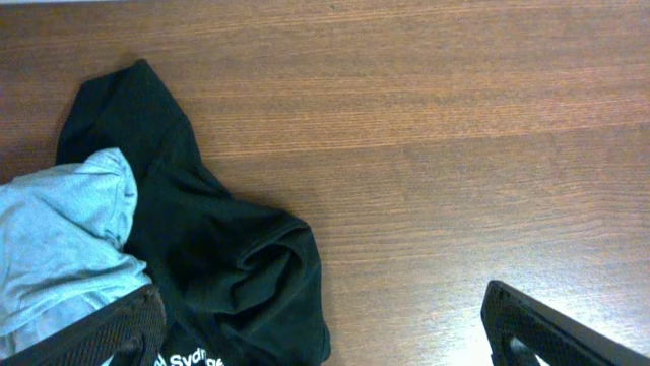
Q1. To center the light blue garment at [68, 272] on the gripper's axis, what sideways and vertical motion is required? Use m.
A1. 0.185 left / 0.090 down

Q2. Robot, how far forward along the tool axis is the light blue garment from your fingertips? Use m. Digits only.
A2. 0.112

